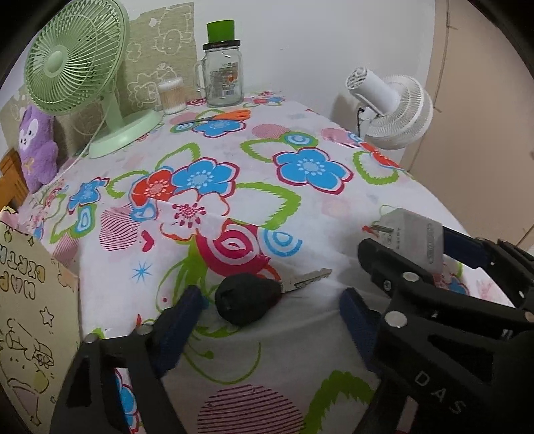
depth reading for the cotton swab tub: 32.0 cm
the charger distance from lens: 10.1 cm
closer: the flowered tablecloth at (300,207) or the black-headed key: The black-headed key
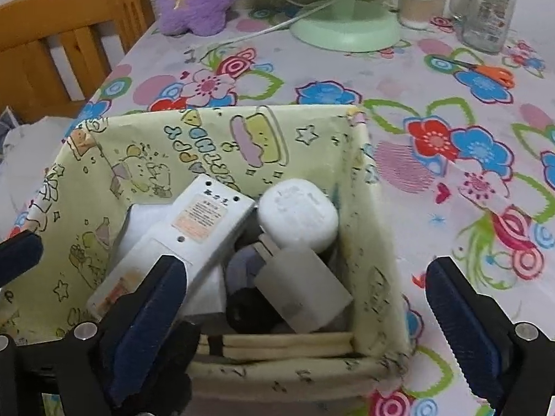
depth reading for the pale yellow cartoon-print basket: 14.3 cm
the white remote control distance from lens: 19.5 cm
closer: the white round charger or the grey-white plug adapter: The grey-white plug adapter
